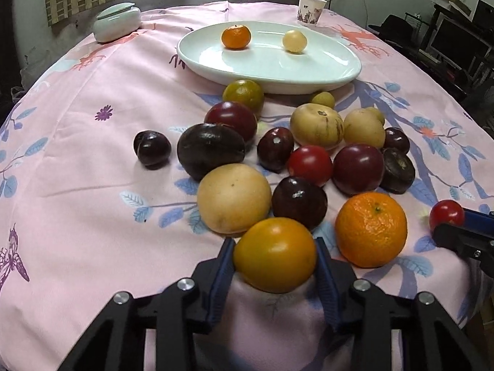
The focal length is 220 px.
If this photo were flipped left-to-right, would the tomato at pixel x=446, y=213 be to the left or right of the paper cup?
left
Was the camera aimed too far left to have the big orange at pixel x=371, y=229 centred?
yes
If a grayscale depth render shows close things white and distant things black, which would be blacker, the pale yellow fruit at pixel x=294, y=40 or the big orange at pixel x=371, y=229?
the pale yellow fruit
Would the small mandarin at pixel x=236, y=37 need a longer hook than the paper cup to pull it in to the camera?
no
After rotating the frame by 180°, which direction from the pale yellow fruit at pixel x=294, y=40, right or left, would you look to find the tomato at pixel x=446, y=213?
left
